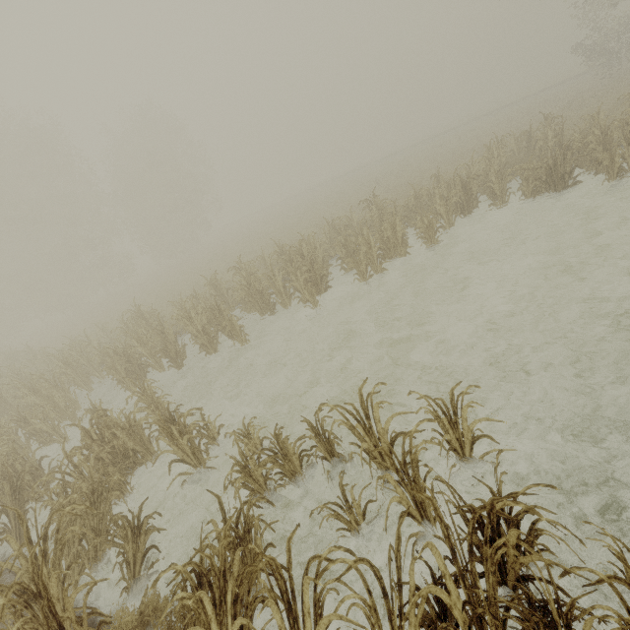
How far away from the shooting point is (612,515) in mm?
3357

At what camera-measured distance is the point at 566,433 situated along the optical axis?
425 cm

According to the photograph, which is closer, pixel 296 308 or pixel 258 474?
pixel 258 474

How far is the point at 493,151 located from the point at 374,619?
15181mm

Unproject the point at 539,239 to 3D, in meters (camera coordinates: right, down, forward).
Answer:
(6.49, -2.17, 9.09)

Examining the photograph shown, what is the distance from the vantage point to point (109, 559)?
17.9ft

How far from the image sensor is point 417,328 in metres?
7.79

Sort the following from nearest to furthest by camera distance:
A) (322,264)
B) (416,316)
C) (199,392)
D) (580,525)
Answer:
1. (580,525)
2. (416,316)
3. (199,392)
4. (322,264)

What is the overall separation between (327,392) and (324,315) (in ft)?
11.8

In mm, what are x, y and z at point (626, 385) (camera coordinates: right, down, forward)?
(4431, 1001, 4480)

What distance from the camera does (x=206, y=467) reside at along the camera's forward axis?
18.5 ft

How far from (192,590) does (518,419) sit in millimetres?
4647

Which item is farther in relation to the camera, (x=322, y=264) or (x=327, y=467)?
(x=322, y=264)

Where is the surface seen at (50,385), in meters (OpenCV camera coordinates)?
(-8.47, 2.26, 10.09)

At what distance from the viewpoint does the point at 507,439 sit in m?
4.51

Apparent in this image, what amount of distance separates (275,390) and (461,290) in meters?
5.56

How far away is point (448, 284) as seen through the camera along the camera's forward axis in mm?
9000

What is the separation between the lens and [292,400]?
7332 mm

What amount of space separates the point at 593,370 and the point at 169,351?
10.2m

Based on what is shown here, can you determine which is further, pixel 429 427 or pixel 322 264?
pixel 322 264

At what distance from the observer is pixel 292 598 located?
2.26m

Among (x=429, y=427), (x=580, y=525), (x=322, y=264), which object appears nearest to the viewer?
(x=580, y=525)
